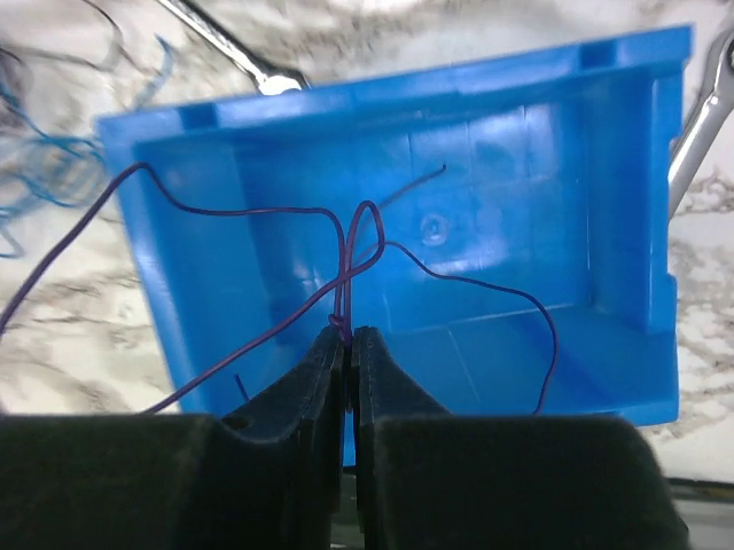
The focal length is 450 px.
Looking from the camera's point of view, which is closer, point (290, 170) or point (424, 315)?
point (290, 170)

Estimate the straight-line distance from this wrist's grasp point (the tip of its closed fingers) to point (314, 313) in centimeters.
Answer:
14.3

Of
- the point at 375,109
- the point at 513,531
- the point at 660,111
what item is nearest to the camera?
the point at 513,531

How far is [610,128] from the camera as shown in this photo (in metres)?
0.237

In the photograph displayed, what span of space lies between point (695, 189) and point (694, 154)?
0.022 metres

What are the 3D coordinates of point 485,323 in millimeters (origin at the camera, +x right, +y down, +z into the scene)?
(73, 29, 285)

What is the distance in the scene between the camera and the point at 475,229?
0.904ft

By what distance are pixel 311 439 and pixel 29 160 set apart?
28.8cm

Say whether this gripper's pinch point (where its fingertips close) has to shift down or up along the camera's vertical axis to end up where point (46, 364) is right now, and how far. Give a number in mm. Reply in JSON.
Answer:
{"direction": "down", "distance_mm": 39}

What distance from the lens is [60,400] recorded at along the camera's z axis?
1.005 ft

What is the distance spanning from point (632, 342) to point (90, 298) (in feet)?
1.055

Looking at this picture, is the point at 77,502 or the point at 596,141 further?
the point at 596,141

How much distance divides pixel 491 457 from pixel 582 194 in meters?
0.272

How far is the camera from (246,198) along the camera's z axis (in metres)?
0.268

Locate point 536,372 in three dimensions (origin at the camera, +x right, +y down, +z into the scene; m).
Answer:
(0.082, 0.047, 0.222)

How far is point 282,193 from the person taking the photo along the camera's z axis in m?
0.268

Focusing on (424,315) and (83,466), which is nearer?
(83,466)

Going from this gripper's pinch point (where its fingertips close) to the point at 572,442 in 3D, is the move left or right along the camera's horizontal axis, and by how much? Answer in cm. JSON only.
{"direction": "right", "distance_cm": 2.1}

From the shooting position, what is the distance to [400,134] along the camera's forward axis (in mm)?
260

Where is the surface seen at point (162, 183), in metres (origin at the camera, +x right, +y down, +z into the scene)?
(-0.081, -0.036, 0.173)

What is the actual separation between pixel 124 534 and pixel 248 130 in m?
0.151

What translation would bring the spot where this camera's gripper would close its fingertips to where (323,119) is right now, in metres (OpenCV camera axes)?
(-0.010, -0.075, 0.010)

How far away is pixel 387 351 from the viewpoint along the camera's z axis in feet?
0.375

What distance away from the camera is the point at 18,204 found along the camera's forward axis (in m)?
0.270

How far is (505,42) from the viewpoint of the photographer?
0.248m

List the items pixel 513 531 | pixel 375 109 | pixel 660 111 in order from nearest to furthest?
pixel 513 531, pixel 375 109, pixel 660 111

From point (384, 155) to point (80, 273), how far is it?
0.670 ft
